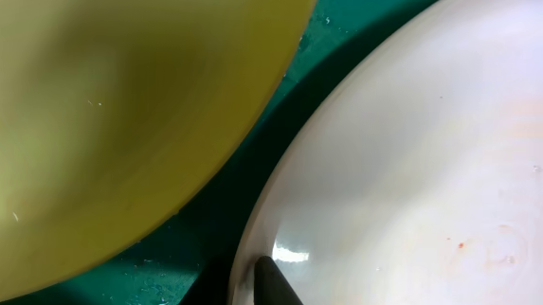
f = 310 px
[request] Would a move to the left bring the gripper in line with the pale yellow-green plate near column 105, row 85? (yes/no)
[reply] yes
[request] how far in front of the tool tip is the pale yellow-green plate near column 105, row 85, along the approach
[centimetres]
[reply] approximately 0.9 centimetres
